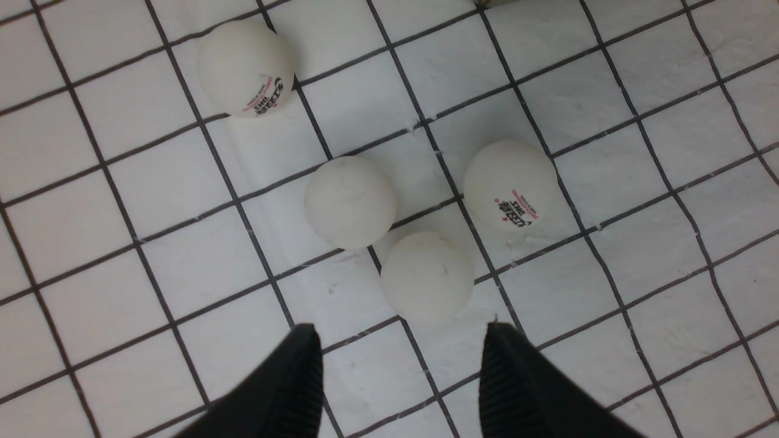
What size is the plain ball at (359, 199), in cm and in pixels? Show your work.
Real size ~ 3.8 cm
Edges: (307, 217), (394, 188)
Apparent size = sqrt((394 - 307)**2 + (217 - 188)**2) = 92 px
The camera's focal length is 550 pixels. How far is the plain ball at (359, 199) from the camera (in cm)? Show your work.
Depth = focal length * real size / apparent size = 550 * 3.8 / 92 = 22.7 cm
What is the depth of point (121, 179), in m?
0.249
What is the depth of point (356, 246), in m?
0.231
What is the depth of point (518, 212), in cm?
22.6
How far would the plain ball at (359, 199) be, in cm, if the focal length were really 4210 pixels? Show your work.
Depth = focal length * real size / apparent size = 4210 * 3.8 / 92 = 173.9 cm
